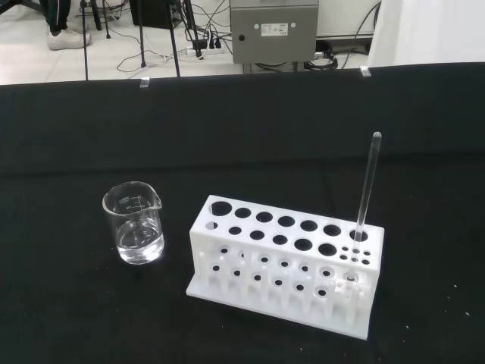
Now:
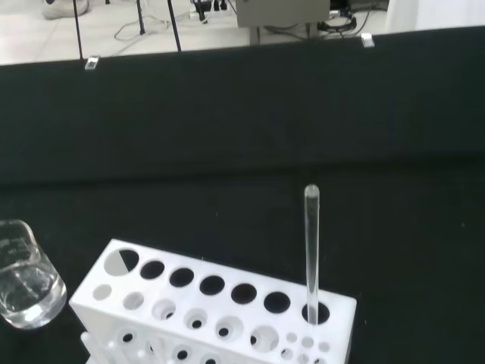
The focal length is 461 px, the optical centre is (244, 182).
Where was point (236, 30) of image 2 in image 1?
[230, 66]
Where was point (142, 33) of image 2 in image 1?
[143, 66]
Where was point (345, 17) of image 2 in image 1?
[327, 58]
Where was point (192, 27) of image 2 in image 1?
[190, 62]
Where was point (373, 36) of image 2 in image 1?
[369, 68]
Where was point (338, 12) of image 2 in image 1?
[322, 53]
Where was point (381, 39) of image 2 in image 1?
[375, 71]
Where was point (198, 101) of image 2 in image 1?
[238, 113]
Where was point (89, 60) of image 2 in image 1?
[142, 80]
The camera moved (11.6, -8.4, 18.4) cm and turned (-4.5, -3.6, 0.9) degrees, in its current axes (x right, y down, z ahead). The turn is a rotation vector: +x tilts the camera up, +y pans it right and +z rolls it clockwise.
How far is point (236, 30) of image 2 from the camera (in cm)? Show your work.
Match in image 1: (230, 66)
Lens distortion: small
Without the rotation = (230, 66) rotated by (4.5, 3.6, -0.9) degrees = (257, 27)
Shift in x = 257 − 236 = 21 px
Pixels from centre = 257 − 244 = 13 px
Depth = (focal length × move right − pixels from centre × move ahead) / shift = (461 × 11.6 − 13 × 18.4) / 21 = (5347.6 − 239.2) / 21 = 5108.4 / 21 = 243.3 cm
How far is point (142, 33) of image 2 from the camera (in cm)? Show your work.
Match in image 1: (143, 66)
Lens distortion: small
Without the rotation = (143, 66) rotated by (4.5, 3.6, -0.9) degrees = (169, 30)
Shift in x = 169 − 142 = 27 px
Pixels from centre = 169 − 244 = -75 px
Depth = (focal length × move right − pixels from centre × move ahead) / shift = (461 × 11.6 − (-75) × 18.4) / 27 = (5347.6 − (-1380)) / 27 = 6727.6 / 27 = 249.2 cm
